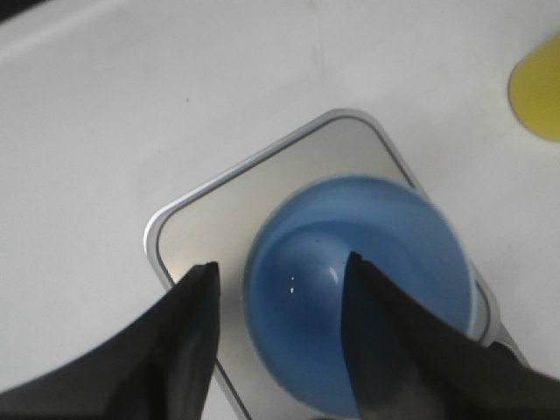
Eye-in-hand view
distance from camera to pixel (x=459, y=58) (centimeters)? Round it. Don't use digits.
twenty-nine centimetres
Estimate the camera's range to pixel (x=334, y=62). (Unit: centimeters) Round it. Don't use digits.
twenty-eight centimetres
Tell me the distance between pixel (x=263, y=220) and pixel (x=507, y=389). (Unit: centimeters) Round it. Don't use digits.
seventeen centimetres
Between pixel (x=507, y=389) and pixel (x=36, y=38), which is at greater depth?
pixel (x=36, y=38)
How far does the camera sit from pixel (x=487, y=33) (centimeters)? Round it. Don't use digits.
thirty centimetres
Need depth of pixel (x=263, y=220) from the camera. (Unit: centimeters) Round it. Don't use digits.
twenty-two centimetres
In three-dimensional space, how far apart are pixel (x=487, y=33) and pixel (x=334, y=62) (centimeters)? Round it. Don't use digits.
eleven centimetres
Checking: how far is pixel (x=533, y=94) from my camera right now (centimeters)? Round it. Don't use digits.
twenty-seven centimetres
